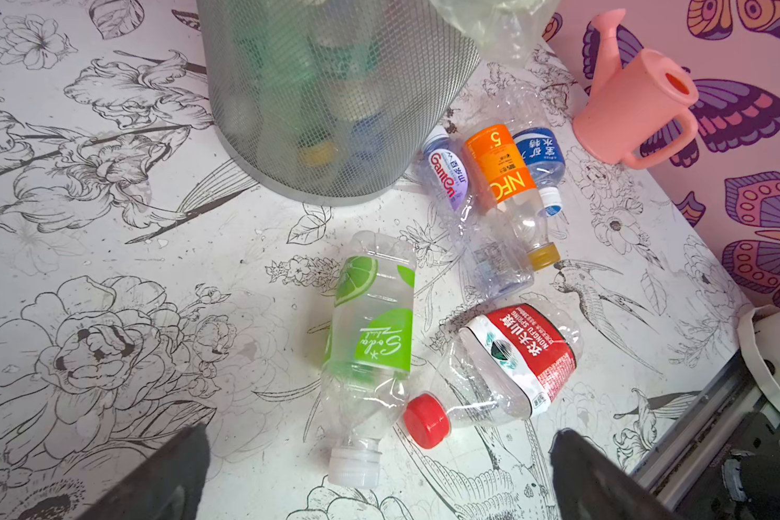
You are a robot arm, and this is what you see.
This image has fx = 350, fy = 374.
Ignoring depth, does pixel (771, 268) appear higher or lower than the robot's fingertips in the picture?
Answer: higher
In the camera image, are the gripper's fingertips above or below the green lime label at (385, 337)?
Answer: below
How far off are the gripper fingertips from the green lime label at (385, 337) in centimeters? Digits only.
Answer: 14.6
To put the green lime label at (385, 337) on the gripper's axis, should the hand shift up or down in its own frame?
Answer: down
